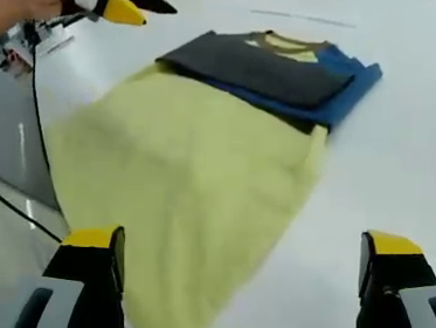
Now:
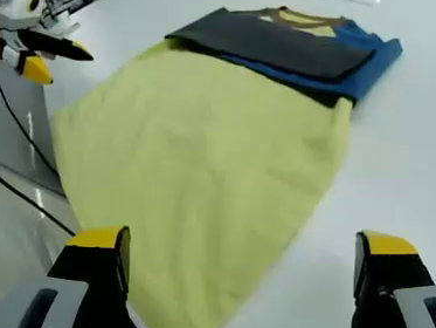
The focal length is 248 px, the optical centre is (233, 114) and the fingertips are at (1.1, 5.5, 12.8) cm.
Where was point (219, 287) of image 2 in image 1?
[200, 296]
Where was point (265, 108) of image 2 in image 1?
[246, 133]
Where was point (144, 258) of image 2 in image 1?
[132, 267]
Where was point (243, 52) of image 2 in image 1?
[228, 77]
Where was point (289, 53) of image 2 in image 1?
[270, 79]
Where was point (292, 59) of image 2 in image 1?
[273, 85]
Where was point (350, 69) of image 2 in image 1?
[327, 96]
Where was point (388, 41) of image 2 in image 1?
[368, 66]
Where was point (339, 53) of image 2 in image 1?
[318, 79]
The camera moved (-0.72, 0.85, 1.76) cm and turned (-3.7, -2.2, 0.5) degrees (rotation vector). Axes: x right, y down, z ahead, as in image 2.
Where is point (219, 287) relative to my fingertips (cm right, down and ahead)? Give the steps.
In image 1: (200, 296)
Lens distortion: too large to triangulate
Depth ≈ 12.0 cm
Right of the camera ≈ -0.8 cm
Down from the camera ≈ 10.2 cm
Offset = (right, down, depth) − fingertips = (-0.8, 10.2, 12.0) − (1.1, 5.5, 12.8) = (-1.9, 4.7, -0.8) cm
Between the fingers? no
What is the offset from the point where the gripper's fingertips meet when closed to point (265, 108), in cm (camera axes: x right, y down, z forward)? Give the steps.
In image 1: (246, 133)
Lens distortion: small
Without the rotation = (246, 133) rotated by (3.7, 2.2, -0.5) degrees = (256, 117)
Parallax in x = 256 − 265 = -9 px, too small to triangulate
Depth ≈ 23.0 cm
Right of the camera = (x − centre x) × depth / focal length = (265 − 233) × 23.0 / 248 = 3.0 cm
Down from the camera = (y − centre y) × depth / focal length = (108 − 114) × 23.0 / 248 = -0.6 cm
Offset = (right, down, depth) − fingertips = (3.0, -0.6, 23.0) − (1.1, 5.5, 12.8) = (1.9, -6.1, 10.2) cm
Between the fingers? no
